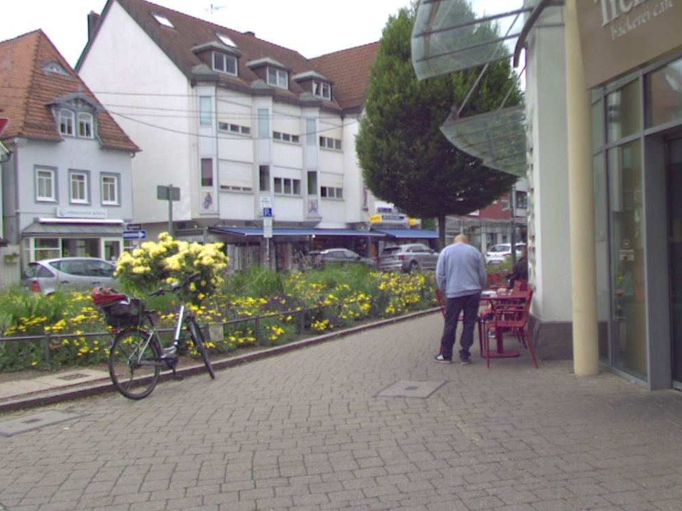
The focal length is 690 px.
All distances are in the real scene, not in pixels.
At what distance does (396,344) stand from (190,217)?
25448 millimetres

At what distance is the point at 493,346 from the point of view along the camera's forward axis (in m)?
9.31

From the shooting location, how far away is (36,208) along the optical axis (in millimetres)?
28471

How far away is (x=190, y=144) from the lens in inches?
1339

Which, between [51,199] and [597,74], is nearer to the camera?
[597,74]

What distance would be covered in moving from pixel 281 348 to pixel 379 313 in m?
4.13

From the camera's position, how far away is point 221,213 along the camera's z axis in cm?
3545

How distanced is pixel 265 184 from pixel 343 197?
269 inches

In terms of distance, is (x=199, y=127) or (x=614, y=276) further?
(x=199, y=127)

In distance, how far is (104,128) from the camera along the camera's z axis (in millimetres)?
31620

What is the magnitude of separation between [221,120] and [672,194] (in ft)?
103

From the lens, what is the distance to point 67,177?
2966cm

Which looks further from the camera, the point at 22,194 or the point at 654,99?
the point at 22,194

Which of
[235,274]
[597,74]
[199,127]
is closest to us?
[597,74]

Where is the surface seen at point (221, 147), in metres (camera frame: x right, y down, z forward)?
(-6.12, -5.43, 35.54)

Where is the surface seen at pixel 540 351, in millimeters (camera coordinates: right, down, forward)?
(2278, 1067, 7803)

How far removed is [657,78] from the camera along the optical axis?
628cm

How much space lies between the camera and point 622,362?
7084 mm

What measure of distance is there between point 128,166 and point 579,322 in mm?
27722

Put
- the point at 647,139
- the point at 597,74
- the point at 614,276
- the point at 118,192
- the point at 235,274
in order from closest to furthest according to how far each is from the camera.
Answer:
1. the point at 597,74
2. the point at 647,139
3. the point at 614,276
4. the point at 235,274
5. the point at 118,192

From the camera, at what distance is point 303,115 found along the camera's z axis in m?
40.6

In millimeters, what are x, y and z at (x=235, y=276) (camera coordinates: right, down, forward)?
(-2051, 387, 13433)

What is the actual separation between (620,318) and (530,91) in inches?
115
